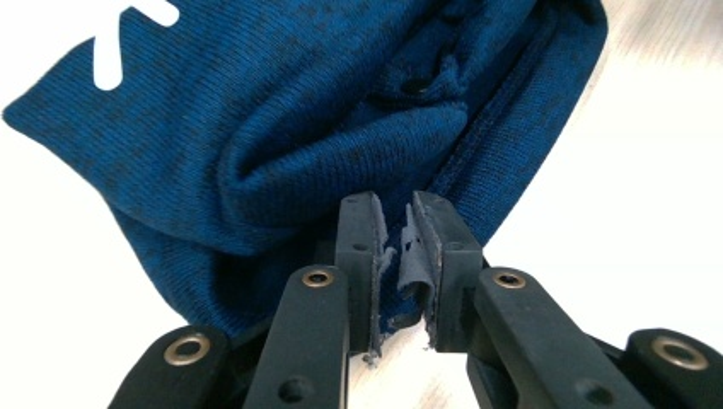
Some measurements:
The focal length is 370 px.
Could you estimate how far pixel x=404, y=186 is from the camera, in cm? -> 12.7 cm.
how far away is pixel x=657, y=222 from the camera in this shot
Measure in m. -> 0.148 m.
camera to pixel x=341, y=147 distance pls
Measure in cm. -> 10.4 cm.
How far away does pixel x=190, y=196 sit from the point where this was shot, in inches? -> 3.9 in.
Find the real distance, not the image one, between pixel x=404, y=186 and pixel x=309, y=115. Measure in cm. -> 4.0 cm.
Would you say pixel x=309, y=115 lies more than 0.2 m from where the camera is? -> No.
